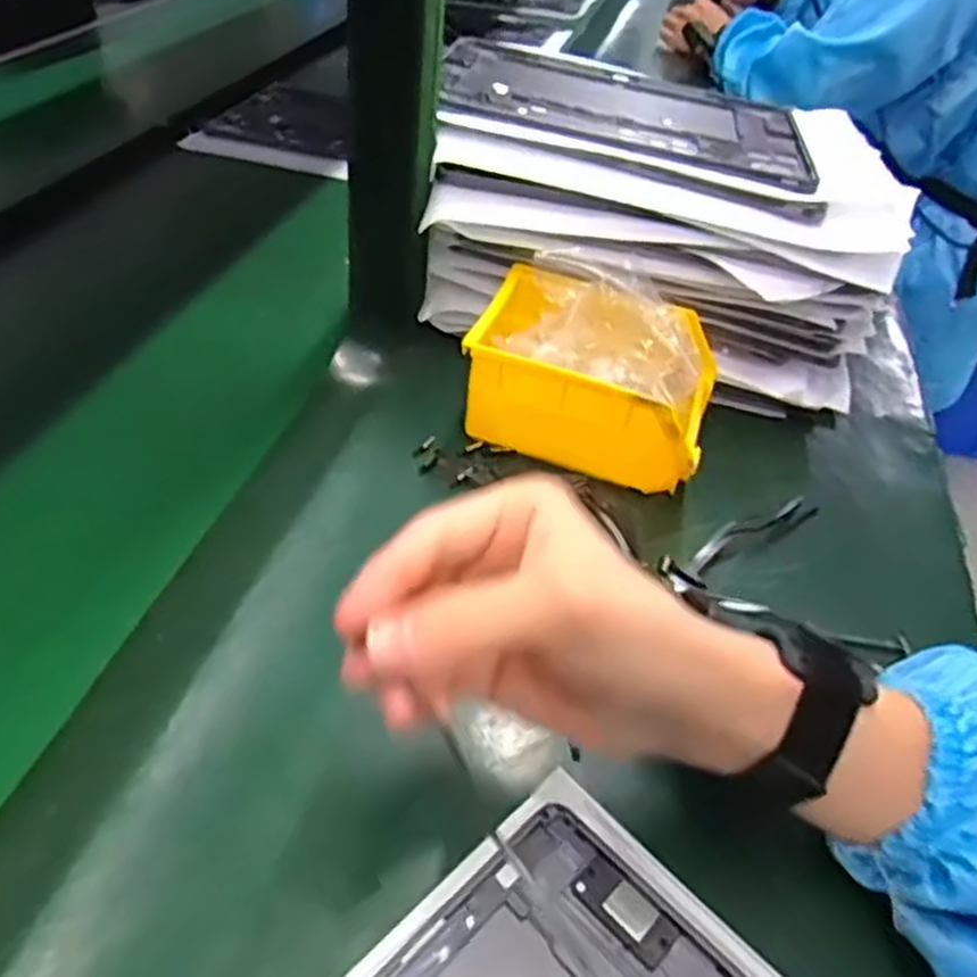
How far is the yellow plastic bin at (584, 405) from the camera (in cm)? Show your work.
Edge pixels: (462, 338), (707, 407)
Physical size: about 15.1 cm
Size in the image = sqrt((707 - 462)^2 + (407 - 338)^2) = 255 px
Focal length: about 840 px
Depth = focal length * physical size / size in the image = 840 * 15.1 / 255 = 49.7 cm
